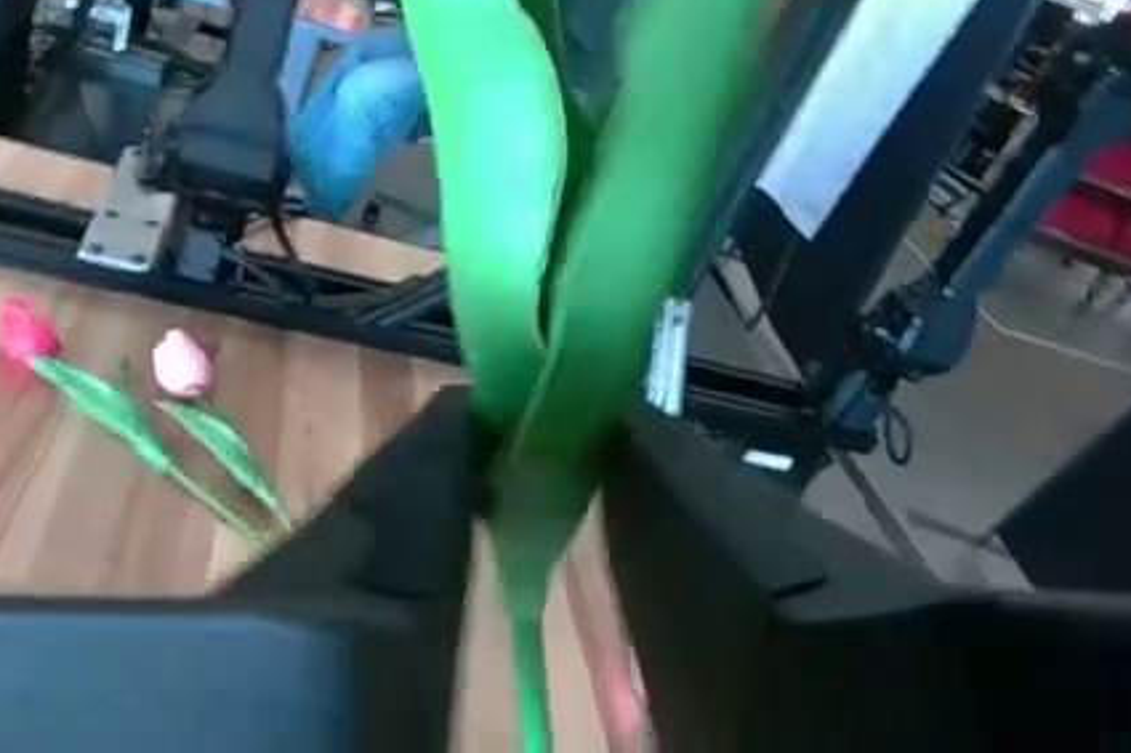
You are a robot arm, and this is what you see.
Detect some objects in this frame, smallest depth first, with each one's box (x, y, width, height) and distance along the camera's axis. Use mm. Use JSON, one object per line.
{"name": "pink tulip", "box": [152, 330, 61, 69], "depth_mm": 561}
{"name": "red storage bin", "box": [1041, 192, 82, 58], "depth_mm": 4540}

